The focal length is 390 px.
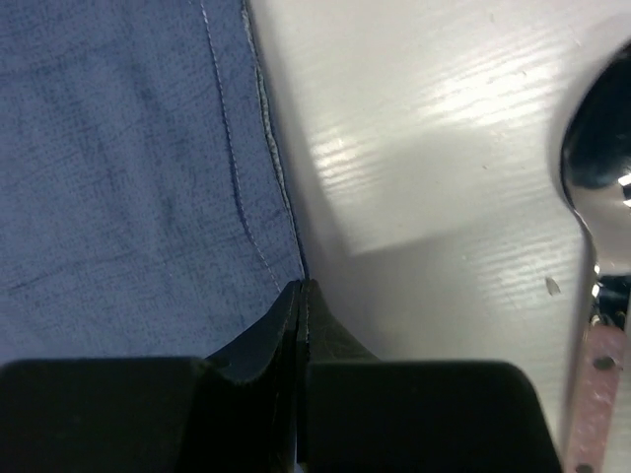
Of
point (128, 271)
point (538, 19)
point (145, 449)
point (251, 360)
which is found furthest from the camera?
point (128, 271)

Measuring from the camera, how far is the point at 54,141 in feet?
0.604

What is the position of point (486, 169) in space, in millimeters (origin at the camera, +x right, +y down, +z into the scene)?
(63, -26, 145)

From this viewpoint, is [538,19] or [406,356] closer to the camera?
[538,19]

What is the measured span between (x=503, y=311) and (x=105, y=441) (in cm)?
15.3

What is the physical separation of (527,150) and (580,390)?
0.093 metres

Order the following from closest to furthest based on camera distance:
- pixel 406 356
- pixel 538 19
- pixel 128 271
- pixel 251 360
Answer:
pixel 251 360, pixel 538 19, pixel 406 356, pixel 128 271

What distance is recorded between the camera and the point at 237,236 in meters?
0.172

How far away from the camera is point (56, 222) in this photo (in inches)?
7.72

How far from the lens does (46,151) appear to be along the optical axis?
0.187 m

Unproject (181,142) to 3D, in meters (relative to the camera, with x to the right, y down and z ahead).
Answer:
(-0.059, -0.043, 0.170)

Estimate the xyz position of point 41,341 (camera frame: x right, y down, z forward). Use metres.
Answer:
(-0.157, 0.058, 0.220)

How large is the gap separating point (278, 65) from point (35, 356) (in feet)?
0.702

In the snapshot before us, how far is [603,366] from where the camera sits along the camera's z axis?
14.0 centimetres

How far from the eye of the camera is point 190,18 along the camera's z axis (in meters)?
0.155

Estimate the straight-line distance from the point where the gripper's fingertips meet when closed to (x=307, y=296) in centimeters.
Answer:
2.4

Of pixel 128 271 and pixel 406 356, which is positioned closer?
pixel 406 356

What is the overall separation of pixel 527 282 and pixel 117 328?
196mm

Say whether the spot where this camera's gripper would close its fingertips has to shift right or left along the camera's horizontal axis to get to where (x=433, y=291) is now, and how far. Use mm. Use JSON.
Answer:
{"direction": "right", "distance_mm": 53}

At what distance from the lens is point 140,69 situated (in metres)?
0.165

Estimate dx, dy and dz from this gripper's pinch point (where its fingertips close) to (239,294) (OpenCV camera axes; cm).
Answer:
(-3.1, 0.6, 3.0)

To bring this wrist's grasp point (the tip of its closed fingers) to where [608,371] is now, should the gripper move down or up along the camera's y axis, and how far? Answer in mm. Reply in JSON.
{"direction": "down", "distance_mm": 29}

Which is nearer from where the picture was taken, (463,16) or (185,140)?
(463,16)

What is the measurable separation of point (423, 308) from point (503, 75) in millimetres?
93

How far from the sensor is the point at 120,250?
0.627 feet

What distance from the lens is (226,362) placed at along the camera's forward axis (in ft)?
0.247

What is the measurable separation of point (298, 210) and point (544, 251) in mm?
98
